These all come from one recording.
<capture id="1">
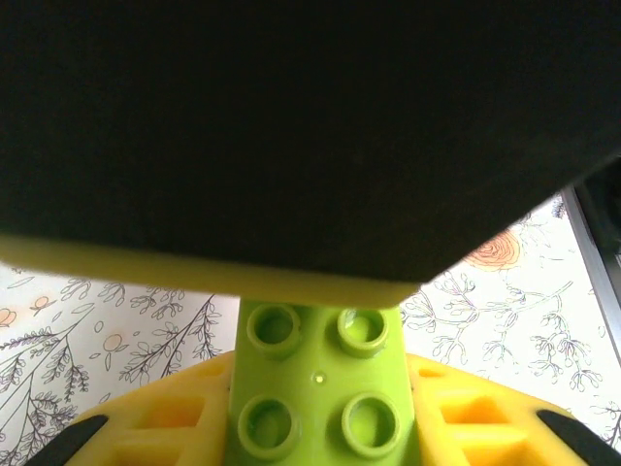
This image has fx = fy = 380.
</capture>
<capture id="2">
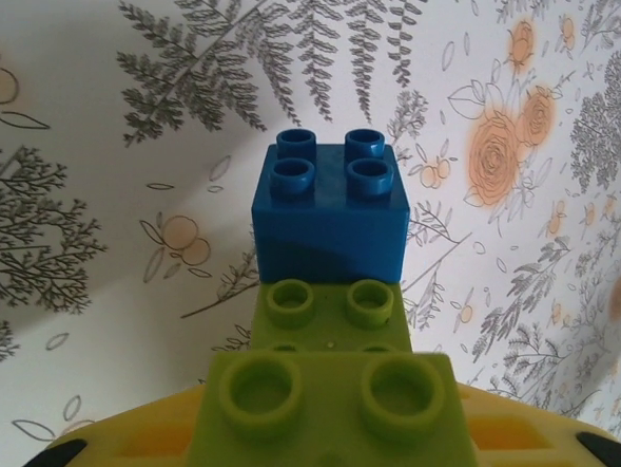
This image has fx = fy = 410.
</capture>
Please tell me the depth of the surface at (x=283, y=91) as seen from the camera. Approximately 13.0 cm.
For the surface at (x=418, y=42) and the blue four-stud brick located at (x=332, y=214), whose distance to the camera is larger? The surface at (x=418, y=42).
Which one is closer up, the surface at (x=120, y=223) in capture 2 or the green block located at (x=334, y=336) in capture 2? Looks like the green block located at (x=334, y=336) in capture 2.
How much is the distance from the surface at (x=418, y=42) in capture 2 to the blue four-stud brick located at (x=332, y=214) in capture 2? Best guess: 11.3 cm.
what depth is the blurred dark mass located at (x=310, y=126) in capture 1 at That's 2.2 cm.
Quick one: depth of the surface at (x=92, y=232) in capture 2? 10.6 cm.
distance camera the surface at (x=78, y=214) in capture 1 Somewhere near 2.6 cm.
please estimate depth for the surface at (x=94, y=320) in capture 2 The surface at (x=94, y=320) in capture 2 sits about 11.0 cm away.
